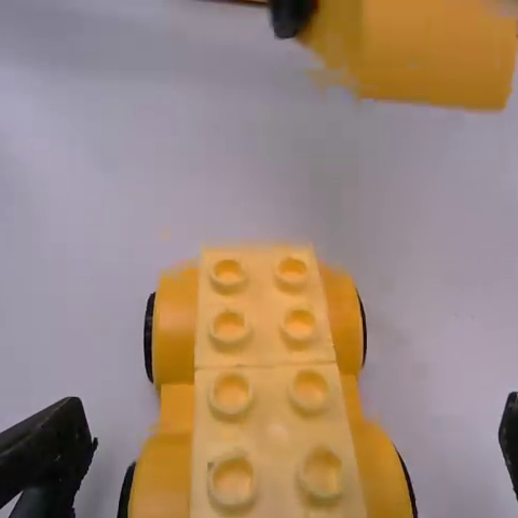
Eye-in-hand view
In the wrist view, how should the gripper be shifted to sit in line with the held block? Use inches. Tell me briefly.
Adjust 0.9 in right and 2.9 in up.
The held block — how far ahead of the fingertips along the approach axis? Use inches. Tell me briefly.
0.4 in along the approach axis.
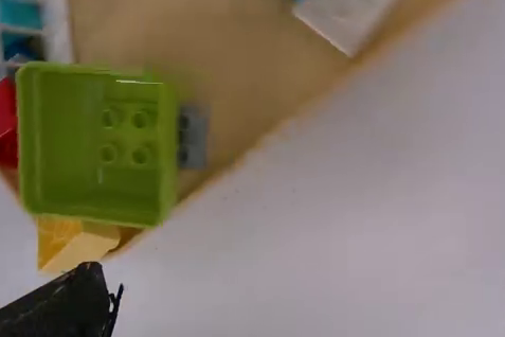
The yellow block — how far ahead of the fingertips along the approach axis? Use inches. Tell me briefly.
3.0 in along the approach axis.
